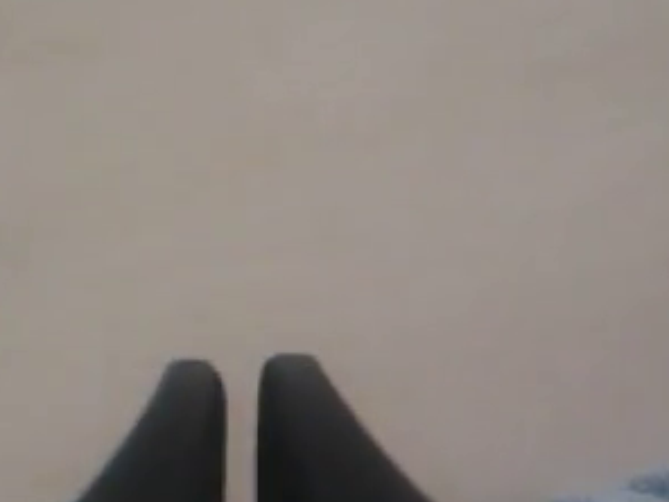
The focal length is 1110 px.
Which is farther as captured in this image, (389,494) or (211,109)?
(211,109)

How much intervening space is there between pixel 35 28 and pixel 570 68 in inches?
10.08

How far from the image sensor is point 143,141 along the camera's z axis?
1.523ft

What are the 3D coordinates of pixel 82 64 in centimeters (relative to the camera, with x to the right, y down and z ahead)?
(-11.7, -8.6, 50.4)

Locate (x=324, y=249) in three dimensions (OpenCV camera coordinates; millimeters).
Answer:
(-4, 0, 407)

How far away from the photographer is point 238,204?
0.430 m

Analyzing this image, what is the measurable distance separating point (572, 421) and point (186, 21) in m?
0.266

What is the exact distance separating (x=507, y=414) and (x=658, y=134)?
12.7cm

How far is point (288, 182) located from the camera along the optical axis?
432 mm

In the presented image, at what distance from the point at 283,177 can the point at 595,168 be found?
116 millimetres

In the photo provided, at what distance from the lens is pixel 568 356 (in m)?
0.360

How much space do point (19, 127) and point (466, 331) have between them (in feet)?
0.756

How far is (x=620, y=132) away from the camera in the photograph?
0.414m

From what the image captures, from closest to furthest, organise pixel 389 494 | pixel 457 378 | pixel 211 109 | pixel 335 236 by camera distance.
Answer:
pixel 389 494 < pixel 457 378 < pixel 335 236 < pixel 211 109

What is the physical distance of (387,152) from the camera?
16.97 inches

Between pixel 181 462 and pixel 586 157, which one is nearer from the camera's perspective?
pixel 181 462

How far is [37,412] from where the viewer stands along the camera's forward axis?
0.388 meters

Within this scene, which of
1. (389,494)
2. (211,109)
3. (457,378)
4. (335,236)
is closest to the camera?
(389,494)

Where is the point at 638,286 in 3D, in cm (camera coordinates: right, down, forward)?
(9.8, 1.1, 37.1)

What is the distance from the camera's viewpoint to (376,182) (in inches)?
16.60

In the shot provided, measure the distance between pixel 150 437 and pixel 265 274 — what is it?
30.9cm

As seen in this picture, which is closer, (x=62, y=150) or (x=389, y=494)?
(x=389, y=494)

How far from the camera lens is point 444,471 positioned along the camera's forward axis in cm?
34.3
